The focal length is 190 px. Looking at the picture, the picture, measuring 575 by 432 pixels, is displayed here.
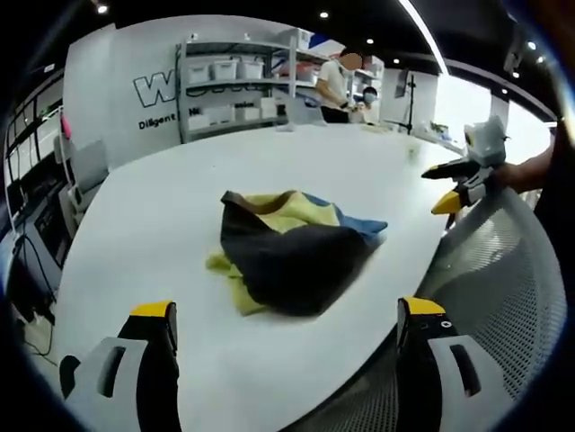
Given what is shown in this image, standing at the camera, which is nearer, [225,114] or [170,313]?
[170,313]

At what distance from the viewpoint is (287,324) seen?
0.566ft

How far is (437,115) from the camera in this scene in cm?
355.6

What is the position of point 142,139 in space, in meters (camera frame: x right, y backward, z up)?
(-1.939, -1.781, 0.999)

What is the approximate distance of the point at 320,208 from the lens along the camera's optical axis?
0.267 metres

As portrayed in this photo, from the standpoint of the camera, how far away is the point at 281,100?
2.741 metres

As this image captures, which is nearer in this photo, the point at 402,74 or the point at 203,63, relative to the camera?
the point at 402,74

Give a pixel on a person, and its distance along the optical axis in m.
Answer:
[337,85], 1.530 m

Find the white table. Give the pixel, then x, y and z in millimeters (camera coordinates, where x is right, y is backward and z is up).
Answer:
[180, 208], at (-232, -352, 15)

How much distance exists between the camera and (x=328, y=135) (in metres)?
1.031

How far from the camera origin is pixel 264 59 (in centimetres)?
238.0

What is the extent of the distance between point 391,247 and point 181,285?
1.002ft

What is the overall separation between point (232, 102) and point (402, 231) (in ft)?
9.791

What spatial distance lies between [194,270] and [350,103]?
6.469ft

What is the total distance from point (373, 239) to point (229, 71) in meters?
2.360

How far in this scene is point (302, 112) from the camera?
4.961 ft

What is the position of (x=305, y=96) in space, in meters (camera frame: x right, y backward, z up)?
(0.272, -3.149, 2.273)

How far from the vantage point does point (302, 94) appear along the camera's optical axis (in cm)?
308.4

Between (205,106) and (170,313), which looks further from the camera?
(205,106)
